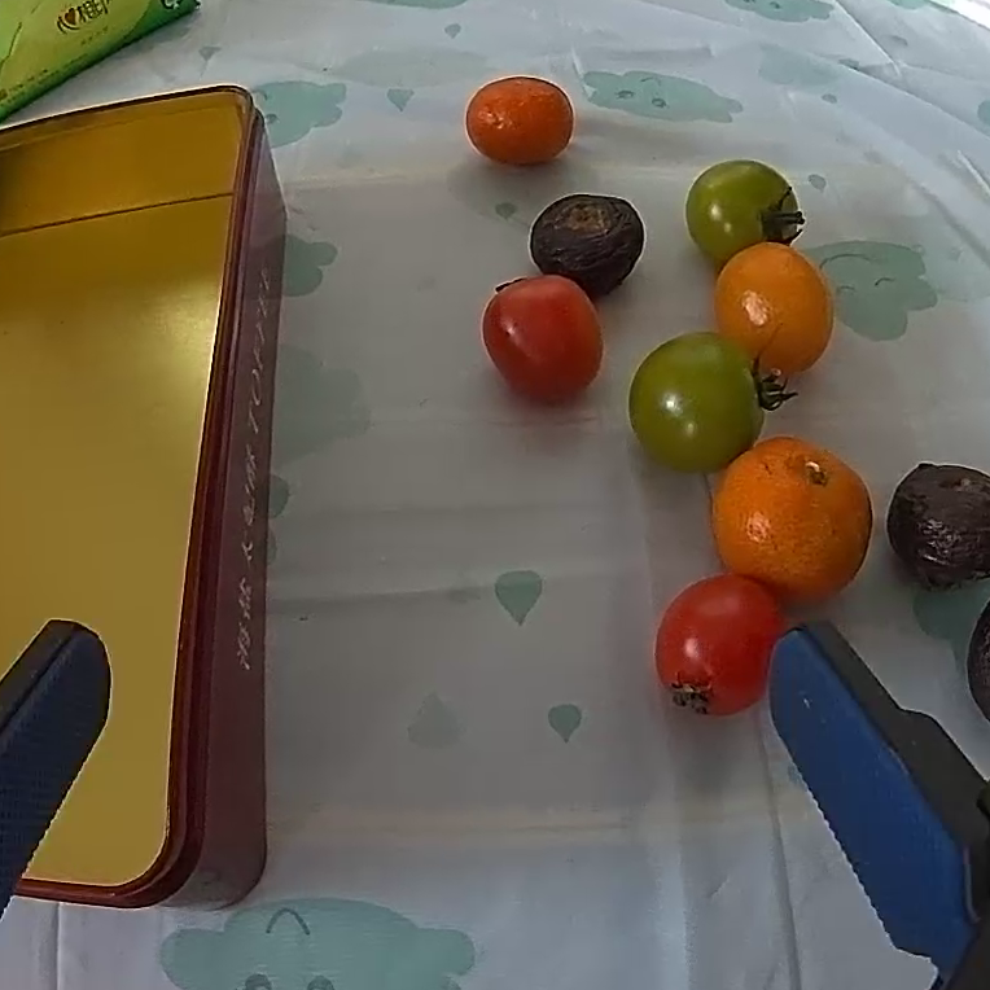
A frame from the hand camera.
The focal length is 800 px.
If you trim the photo inward from its left edge, which gets cut off first, the small red tomato near (x=542, y=332) or the dark brown fruit near (x=959, y=525)?
the small red tomato
The small red tomato near (x=542, y=332) is not as close as the dark brown fruit near (x=959, y=525) to which side edge of the photo, left or right?
right
